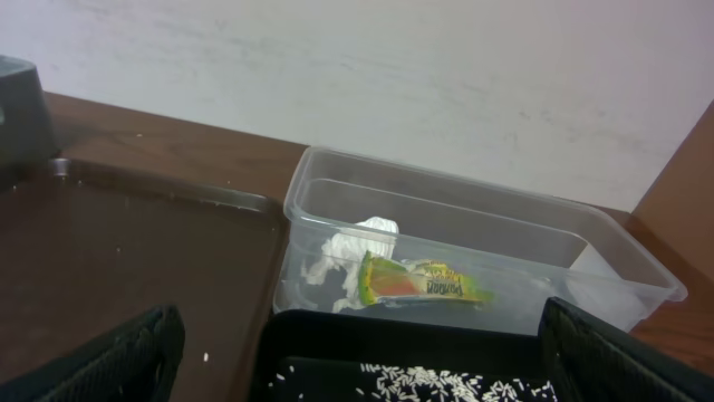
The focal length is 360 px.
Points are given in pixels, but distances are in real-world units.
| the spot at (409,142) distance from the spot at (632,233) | 0.398 meters. |
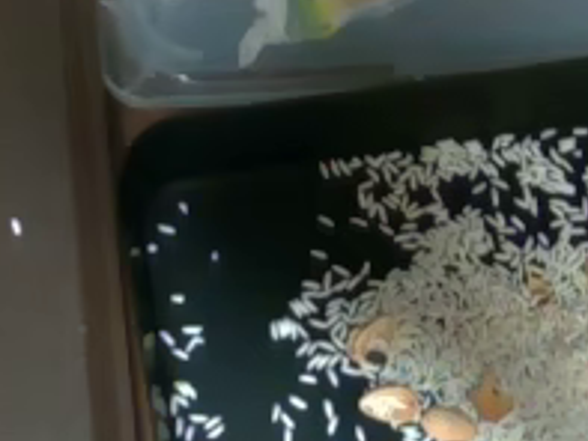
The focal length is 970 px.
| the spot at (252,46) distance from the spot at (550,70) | 0.101 meters. |
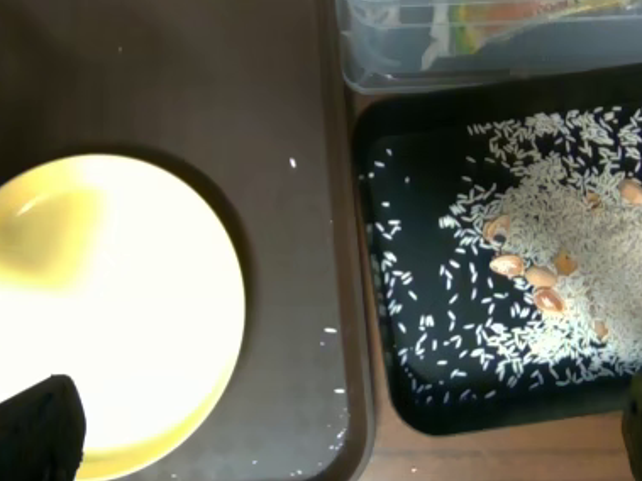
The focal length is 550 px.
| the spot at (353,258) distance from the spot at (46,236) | 0.191 meters. |
